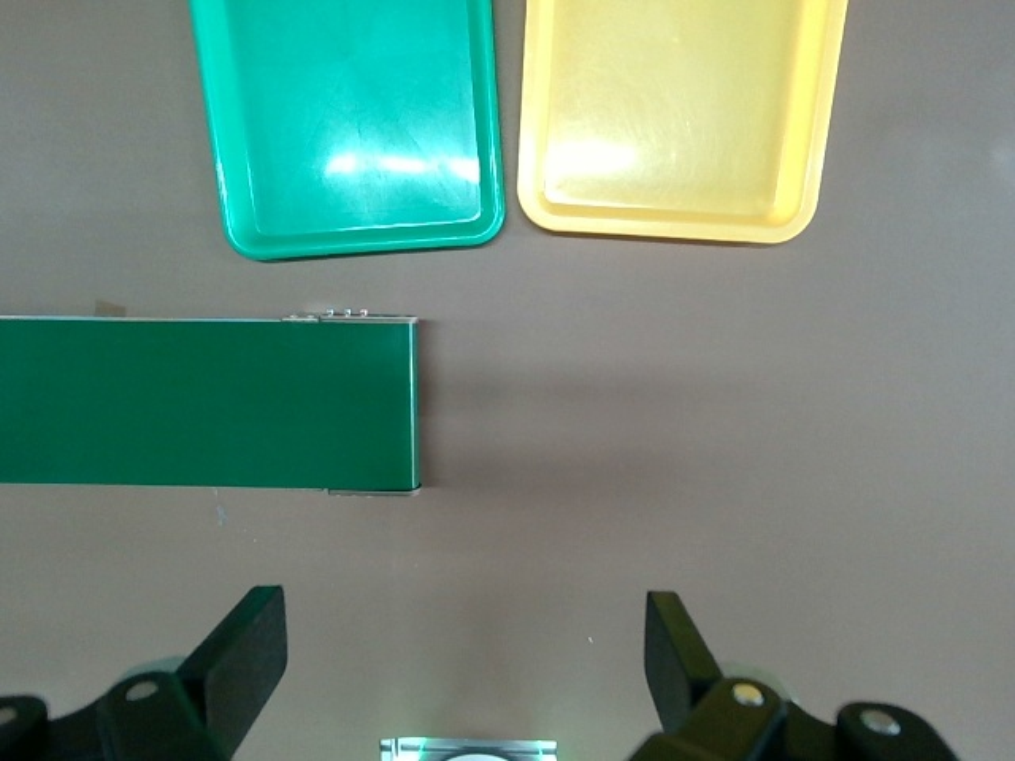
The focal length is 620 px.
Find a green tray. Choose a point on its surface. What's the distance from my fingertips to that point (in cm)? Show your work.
Where the fingertips would meet: at (470, 606), depth ~ 16.4 cm
Green tray: at (354, 127), depth ~ 55.1 cm
Ahead = object depth - fingertip depth = 55.1 - 16.4 = 38.7 cm
Right of the fingertips ~ -13.1 cm
Down from the fingertips ~ -29.0 cm
Distance = sqrt(ahead**2 + right**2 + down**2) = sqrt(38.7**2 + (-13.1)**2 + (-29.0)**2) = 50.1 cm
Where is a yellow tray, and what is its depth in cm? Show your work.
Pixel: (674, 114)
Edges: (521, 109), (829, 122)
Size in pixels = sqrt((829 - 521)**2 + (122 - 109)**2) = 308 px
True size ~ 26.6 cm
Depth = focal length * true size / size in pixels = 620 * 26.6 / 308 = 53.5 cm
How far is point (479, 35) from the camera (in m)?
0.522
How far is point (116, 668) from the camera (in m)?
0.669
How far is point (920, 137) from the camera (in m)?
0.550
